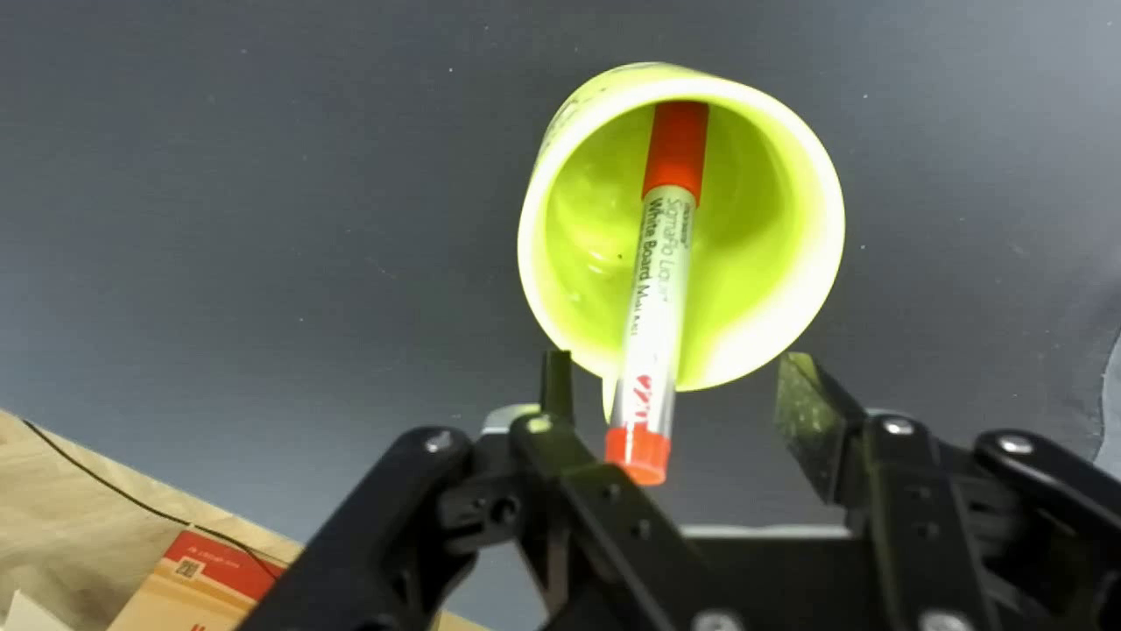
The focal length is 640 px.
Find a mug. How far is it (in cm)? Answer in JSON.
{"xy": [745, 236], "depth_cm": 22.1}
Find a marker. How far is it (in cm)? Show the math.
Pixel: (658, 294)
Endpoints: (632, 288), (685, 295)
Size in pixels = √((685 − 632)² + (295 − 288)²) = 53 px
True size ≈ 1.5 cm
Distance = focal length × true size / size in pixels = 640 × 1.5 / 53 = 18.1 cm
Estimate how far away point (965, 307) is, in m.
0.279
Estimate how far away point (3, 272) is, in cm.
27.8
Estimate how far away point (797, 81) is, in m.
0.240
